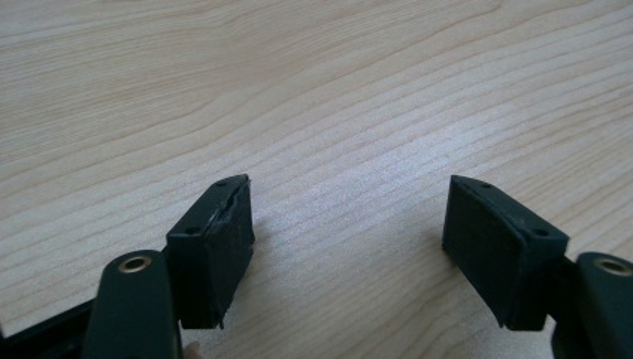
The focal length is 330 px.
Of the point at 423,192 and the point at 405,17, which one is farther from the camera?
the point at 405,17

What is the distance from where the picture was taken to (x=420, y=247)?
10.6cm

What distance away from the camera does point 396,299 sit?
9.8cm

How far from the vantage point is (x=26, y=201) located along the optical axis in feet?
0.375

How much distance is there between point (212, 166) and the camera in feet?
0.398

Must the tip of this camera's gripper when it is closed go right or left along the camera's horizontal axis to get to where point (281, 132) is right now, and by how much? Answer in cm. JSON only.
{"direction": "left", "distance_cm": 2.4}

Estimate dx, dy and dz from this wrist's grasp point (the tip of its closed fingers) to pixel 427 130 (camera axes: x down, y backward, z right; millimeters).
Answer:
(-27, -16, 35)

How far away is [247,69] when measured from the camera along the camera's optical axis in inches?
5.79

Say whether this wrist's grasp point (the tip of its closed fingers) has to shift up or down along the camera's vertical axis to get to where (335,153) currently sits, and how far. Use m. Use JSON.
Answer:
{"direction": "up", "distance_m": 0.018}

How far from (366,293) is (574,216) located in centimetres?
7.8

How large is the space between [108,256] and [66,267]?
13mm

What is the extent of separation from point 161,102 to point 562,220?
15.9 centimetres

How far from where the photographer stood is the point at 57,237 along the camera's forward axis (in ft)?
0.353

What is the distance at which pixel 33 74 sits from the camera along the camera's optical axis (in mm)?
146

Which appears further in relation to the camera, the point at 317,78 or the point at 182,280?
the point at 317,78

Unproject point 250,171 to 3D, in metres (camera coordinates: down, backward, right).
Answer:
(-0.003, -0.120, -0.025)

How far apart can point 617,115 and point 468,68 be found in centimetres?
6.2

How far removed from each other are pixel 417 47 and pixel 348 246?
0.344 feet

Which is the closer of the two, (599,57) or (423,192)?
(423,192)

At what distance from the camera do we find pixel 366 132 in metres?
0.129

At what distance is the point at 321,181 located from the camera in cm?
11.8

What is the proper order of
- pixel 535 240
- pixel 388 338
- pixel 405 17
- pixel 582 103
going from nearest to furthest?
1. pixel 535 240
2. pixel 388 338
3. pixel 582 103
4. pixel 405 17

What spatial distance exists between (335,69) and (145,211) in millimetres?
98

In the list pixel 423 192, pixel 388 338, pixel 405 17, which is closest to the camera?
pixel 388 338

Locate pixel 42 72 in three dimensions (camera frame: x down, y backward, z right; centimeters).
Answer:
(-4.9, -14.7, -12.5)

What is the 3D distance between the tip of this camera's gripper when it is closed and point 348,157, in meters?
0.019

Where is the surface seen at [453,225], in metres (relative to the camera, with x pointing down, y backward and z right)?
(0.012, -0.087, 0.037)
